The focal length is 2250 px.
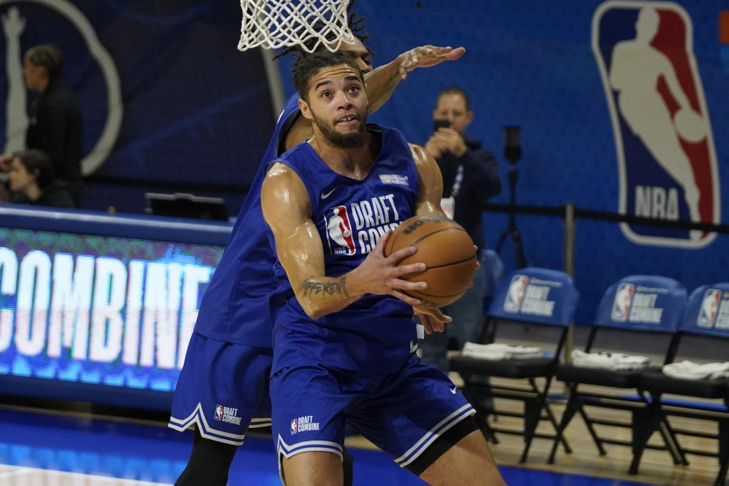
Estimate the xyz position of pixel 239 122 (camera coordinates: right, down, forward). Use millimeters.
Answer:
(-1444, -1395, 25969)

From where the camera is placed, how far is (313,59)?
27.1ft

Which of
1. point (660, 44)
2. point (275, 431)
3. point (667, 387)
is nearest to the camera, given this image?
point (275, 431)

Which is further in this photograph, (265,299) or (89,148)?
(89,148)

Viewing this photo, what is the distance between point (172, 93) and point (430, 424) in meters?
18.6

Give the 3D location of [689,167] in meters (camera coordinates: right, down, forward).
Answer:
(3.31, -0.77, 22.86)

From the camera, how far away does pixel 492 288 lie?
55.6 feet

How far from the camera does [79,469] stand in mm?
12547

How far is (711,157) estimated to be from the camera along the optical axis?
22.7 metres

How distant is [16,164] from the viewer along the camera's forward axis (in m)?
17.1

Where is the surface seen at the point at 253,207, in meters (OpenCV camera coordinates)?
(-0.45, -0.14, 8.97)

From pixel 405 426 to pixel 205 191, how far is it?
1826 centimetres

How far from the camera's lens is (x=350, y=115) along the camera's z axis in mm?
7984

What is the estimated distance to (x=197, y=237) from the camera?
14062 mm

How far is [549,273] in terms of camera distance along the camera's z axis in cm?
1539

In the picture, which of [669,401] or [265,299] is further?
[669,401]

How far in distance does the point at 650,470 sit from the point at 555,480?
1.05 m

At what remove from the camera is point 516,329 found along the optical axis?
24359 mm

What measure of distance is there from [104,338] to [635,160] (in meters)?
10.0

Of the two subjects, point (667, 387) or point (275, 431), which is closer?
point (275, 431)

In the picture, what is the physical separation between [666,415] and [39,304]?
13.6 ft

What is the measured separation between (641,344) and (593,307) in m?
1.11

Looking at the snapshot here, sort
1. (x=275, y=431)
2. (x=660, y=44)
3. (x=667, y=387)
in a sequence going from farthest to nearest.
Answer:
(x=660, y=44) > (x=667, y=387) > (x=275, y=431)
